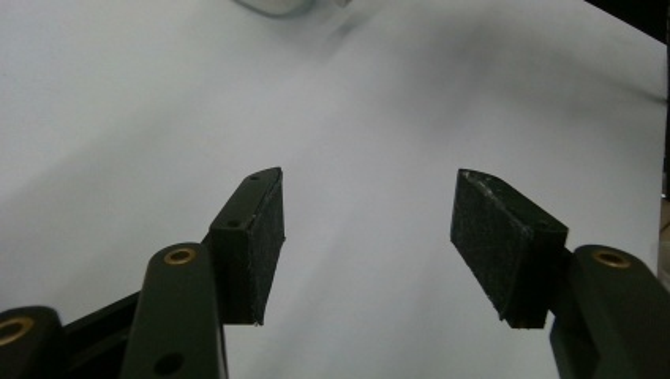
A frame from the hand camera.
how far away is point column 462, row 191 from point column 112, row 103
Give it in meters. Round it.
0.20 m
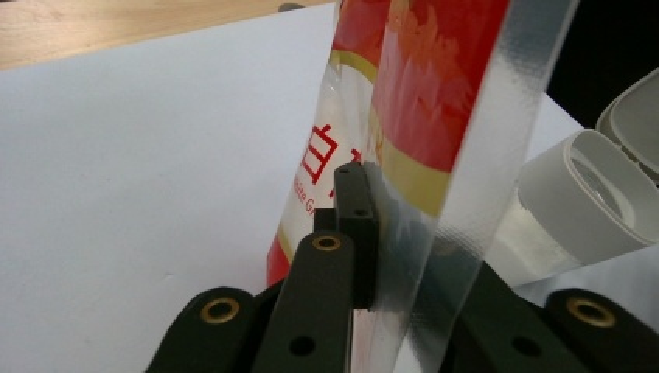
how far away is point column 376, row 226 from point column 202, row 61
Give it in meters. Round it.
0.24 m
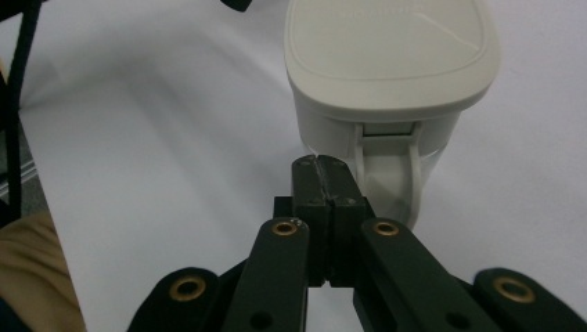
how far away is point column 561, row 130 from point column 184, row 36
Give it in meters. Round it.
0.34 m
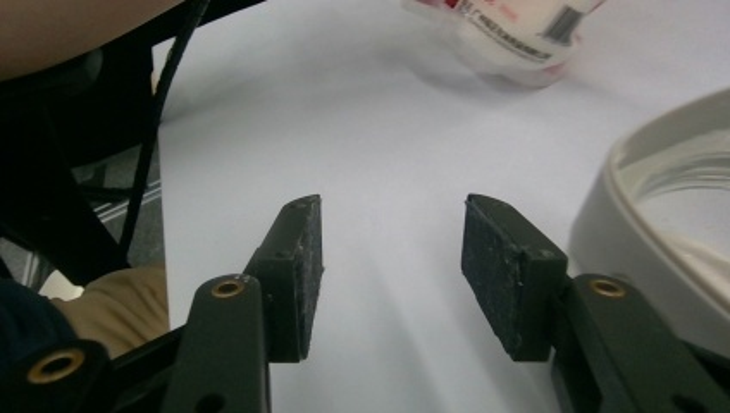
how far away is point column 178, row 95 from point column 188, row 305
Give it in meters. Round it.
0.23 m
